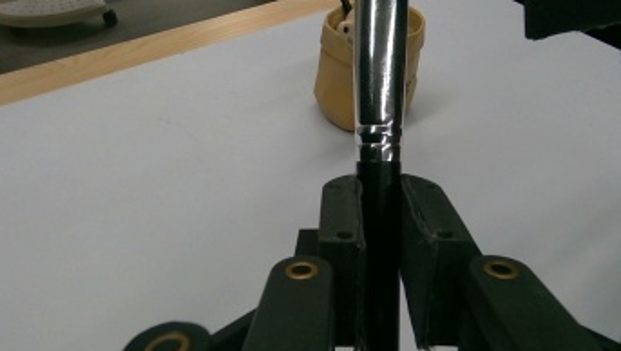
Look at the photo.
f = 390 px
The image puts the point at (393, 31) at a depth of 8.6 centimeters.
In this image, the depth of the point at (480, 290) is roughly 6.0 centimeters.
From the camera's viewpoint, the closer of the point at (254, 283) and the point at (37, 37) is the point at (254, 283).
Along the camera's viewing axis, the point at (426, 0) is 49.0 centimeters out.
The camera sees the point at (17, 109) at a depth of 35.2 centimeters.
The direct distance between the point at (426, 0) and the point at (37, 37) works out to 171.9 centimeters.
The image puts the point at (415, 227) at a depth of 7.7 centimeters.
